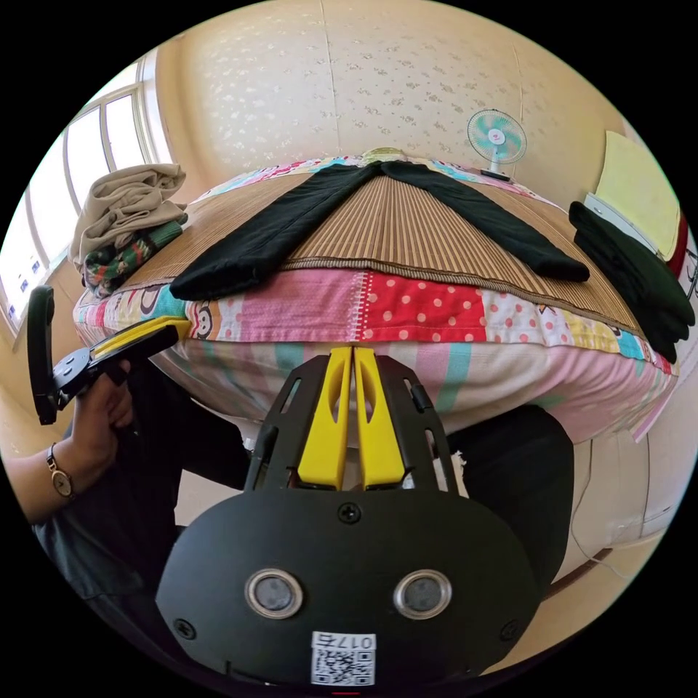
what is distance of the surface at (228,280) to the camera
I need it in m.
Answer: 0.162 m
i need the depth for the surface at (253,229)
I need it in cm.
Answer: 24.6 cm
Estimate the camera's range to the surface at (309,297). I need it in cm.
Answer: 17.1 cm
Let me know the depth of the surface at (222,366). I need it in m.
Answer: 0.214 m
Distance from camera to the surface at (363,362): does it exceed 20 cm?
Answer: no
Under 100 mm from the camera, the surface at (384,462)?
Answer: yes
